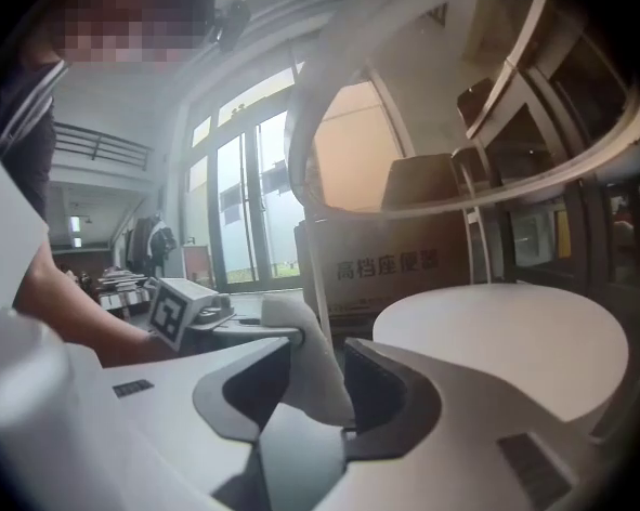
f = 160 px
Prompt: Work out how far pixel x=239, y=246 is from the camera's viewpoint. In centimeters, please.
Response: The distance from the camera to pixel x=239, y=246 is 207.6 cm.

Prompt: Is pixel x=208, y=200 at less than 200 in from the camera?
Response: Yes

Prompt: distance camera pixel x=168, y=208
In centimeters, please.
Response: Pixel x=168, y=208 lies at roughly 226.3 cm from the camera.

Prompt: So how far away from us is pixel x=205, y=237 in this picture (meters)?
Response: Pixel x=205, y=237 is at a depth of 2.294 m.

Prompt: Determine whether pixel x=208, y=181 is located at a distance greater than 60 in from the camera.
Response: Yes

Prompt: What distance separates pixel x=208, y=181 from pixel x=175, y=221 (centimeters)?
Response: The straight-line distance between pixel x=208, y=181 and pixel x=175, y=221 is 103.4 cm.

